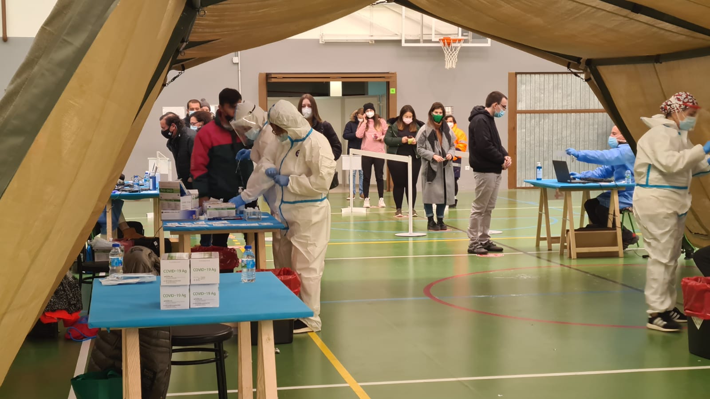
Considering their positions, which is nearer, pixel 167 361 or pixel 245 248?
pixel 167 361

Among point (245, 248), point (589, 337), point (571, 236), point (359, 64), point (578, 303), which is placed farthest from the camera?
point (359, 64)

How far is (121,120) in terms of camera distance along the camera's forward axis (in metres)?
2.15

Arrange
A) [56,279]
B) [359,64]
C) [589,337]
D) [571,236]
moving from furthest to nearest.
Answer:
1. [359,64]
2. [571,236]
3. [589,337]
4. [56,279]

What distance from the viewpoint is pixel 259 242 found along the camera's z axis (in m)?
5.03

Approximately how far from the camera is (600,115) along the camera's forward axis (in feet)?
53.9

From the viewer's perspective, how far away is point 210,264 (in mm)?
2684

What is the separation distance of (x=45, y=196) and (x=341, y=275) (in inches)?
205

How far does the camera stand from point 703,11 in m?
4.17

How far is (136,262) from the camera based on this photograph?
11.6 ft

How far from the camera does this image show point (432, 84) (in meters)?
16.0

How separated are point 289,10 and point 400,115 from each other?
6.78 meters

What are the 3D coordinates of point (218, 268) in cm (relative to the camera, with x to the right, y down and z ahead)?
(-50, 25, 266)

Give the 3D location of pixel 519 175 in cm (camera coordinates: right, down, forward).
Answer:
(367, -54, 1625)

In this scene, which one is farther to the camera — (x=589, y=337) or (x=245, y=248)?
(x=589, y=337)

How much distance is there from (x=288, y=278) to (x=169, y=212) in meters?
1.27

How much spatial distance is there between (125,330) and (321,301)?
326cm

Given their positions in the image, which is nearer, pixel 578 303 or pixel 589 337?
pixel 589 337

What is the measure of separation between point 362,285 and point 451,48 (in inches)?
407

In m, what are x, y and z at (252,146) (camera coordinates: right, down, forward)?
(-0.78, -0.41, 5.59)

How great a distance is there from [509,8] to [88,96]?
3.45m

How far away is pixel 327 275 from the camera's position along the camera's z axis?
6812 millimetres

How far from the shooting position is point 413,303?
560cm
